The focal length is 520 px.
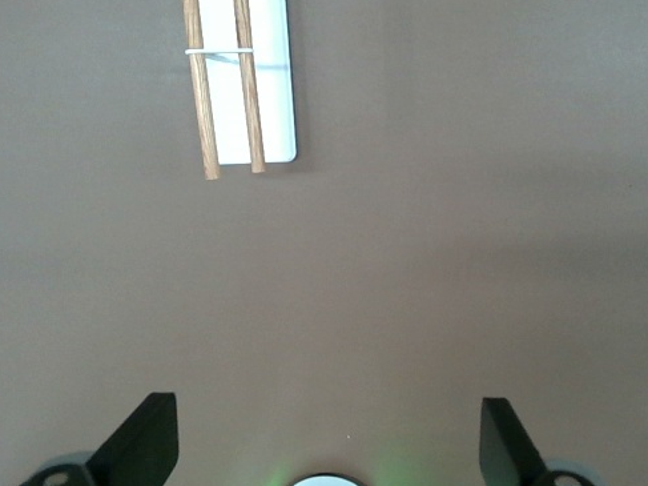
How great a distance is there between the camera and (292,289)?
0.68 meters

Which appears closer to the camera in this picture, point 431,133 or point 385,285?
point 431,133

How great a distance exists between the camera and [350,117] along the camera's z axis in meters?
0.61

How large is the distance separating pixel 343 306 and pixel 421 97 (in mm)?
280

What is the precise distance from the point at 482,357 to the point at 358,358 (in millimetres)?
165

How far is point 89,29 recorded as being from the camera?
61.7cm

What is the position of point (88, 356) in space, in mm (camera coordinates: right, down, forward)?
(-322, 155, 735)

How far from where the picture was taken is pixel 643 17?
54.5 cm

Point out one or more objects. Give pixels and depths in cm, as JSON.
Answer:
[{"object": "wooden rods", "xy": [245, 27], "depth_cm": 50.0}]

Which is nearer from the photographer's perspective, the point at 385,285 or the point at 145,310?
the point at 385,285

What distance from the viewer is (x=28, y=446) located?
78.6 cm

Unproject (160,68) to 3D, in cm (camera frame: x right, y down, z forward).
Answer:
(-19.3, -20.7, 62.0)

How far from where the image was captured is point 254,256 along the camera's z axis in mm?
670

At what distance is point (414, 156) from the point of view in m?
0.61

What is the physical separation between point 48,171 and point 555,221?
636 mm

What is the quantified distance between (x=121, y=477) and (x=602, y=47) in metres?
0.63

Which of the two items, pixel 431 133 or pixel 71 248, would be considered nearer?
pixel 431 133

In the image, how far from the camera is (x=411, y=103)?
598 mm
